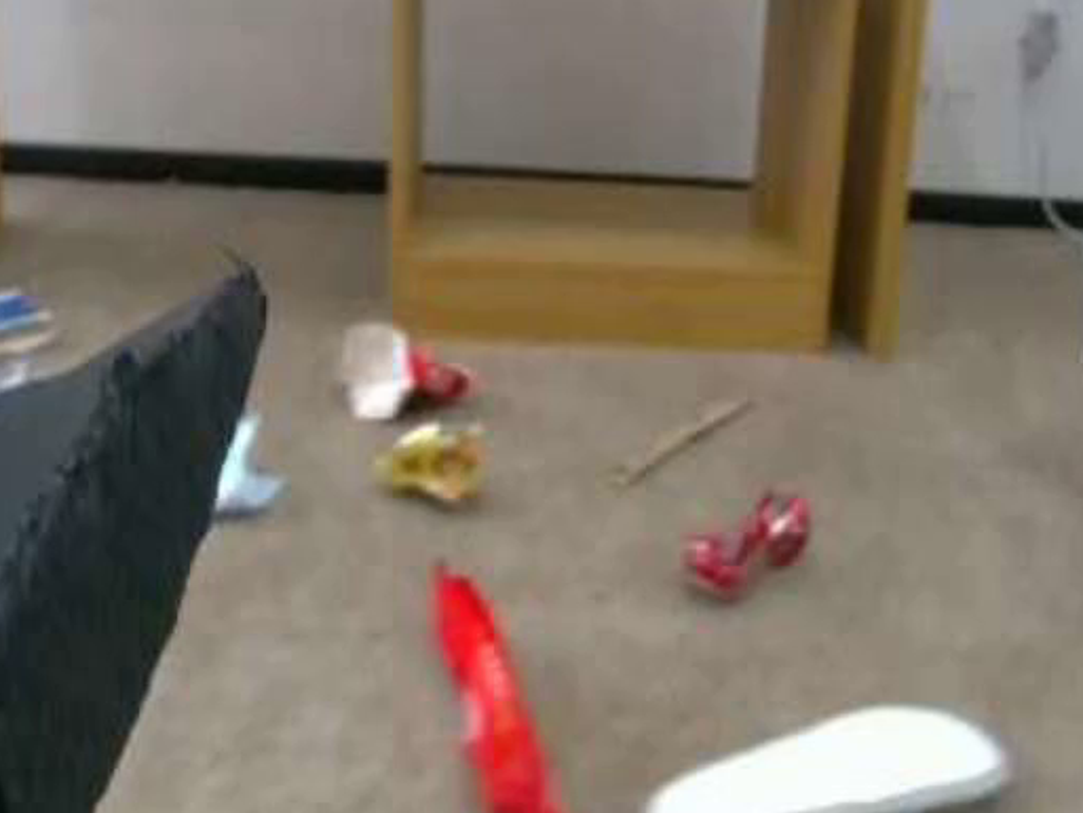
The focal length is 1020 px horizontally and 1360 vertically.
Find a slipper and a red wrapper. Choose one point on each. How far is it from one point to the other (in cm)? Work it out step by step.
Slipper: at (866, 769), depth ≈ 65.8 cm
Red wrapper: at (501, 738), depth ≈ 65.6 cm
Offset across the image ≈ 23.8 cm
Depth offset = 65.8 − 65.6 = 0.2 cm
Straight-line distance = √(offset across the image² + depth offset²) = √(23.8² + 0.2²) = 23.8 cm
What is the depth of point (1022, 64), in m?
1.965
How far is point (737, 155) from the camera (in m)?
1.935
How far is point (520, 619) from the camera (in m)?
0.831
